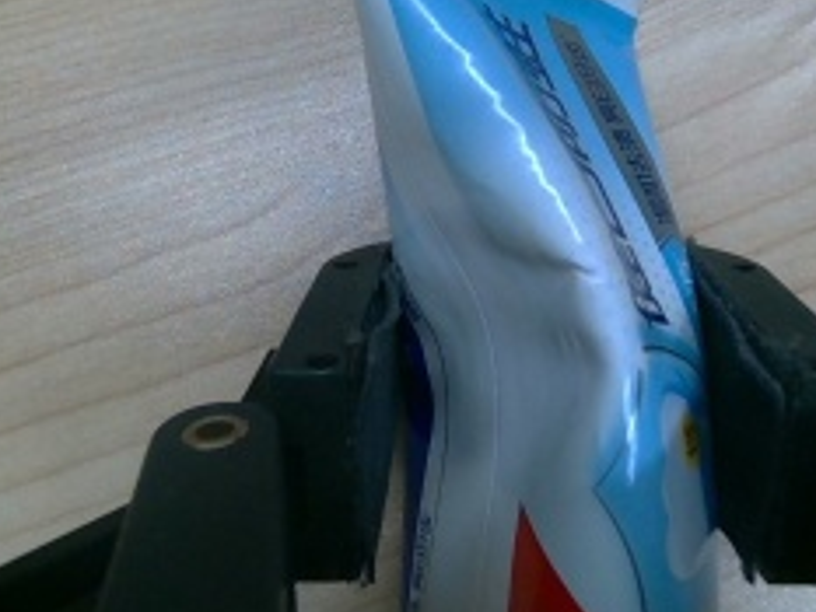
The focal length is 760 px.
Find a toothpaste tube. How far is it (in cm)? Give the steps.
Pixel: (562, 508)
Edges: (400, 271), (683, 246)
Size in the image = √((683 − 400)² + (271 − 246)²) = 284 px
True size ≈ 2.9 cm
Distance from the camera = focal length × true size ÷ size in the image = 760 × 2.9 ÷ 284 = 7.8 cm
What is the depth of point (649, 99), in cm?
11.8
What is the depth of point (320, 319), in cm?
7.9
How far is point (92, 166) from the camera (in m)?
0.121
